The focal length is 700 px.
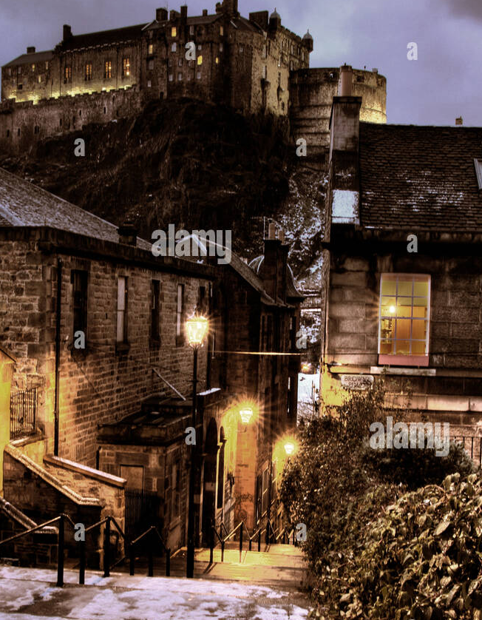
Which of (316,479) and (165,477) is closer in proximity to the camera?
(316,479)

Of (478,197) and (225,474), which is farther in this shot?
(225,474)

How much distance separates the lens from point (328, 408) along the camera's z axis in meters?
13.7

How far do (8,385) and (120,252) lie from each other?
5.12 meters

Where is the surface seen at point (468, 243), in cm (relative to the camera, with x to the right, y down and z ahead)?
(444, -132, 1396)

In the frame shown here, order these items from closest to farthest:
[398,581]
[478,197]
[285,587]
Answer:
[398,581] < [285,587] < [478,197]

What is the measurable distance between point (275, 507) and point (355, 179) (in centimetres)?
1510

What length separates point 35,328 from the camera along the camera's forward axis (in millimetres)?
13633

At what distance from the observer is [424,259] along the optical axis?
14.2m

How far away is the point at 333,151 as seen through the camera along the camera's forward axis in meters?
15.8

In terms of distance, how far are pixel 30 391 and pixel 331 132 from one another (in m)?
8.98

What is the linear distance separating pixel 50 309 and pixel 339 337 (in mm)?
5794

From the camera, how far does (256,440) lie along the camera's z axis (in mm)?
28396

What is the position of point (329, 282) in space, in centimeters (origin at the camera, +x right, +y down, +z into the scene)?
(181, -58, 1455)

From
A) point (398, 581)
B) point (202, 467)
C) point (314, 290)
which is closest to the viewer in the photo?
point (398, 581)

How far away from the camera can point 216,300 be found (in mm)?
26556

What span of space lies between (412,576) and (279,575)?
9040 mm

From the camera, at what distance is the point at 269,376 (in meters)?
30.7

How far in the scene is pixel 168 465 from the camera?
16175 millimetres

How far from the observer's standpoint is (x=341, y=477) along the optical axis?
9.13 metres

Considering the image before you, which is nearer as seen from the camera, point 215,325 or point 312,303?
point 215,325

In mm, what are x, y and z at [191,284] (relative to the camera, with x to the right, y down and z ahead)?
(-1718, -892, 24095)

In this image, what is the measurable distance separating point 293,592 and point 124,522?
7402 millimetres
